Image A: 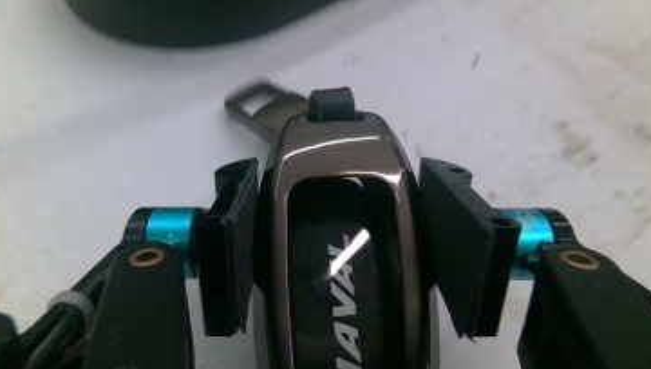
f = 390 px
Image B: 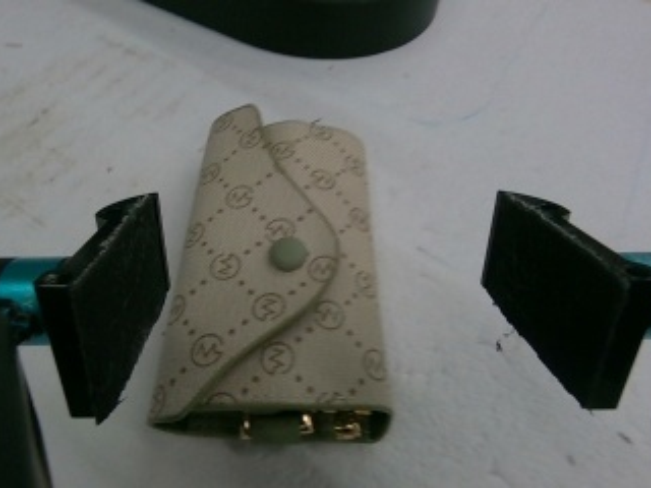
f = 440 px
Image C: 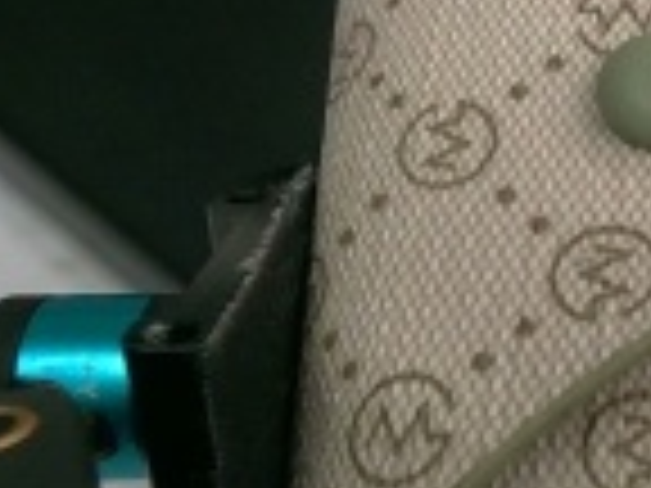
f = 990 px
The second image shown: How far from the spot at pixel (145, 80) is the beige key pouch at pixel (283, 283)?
The segment joining the beige key pouch at pixel (283, 283) and the spot at pixel (145, 80) has a length of 0.144 metres.
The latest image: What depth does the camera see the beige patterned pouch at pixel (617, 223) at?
The camera is separated from the beige patterned pouch at pixel (617, 223) by 0.084 metres.
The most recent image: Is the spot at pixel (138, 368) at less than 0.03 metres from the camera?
Nope.
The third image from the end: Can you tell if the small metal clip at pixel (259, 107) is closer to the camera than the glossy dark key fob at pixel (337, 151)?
Nope.
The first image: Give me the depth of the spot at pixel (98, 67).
The spot at pixel (98, 67) appears at a camera distance of 0.169 metres.
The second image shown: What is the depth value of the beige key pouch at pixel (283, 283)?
The depth of the beige key pouch at pixel (283, 283) is 0.118 metres.
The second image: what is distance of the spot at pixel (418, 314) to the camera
From the look of it, the spot at pixel (418, 314) is 0.152 metres from the camera.
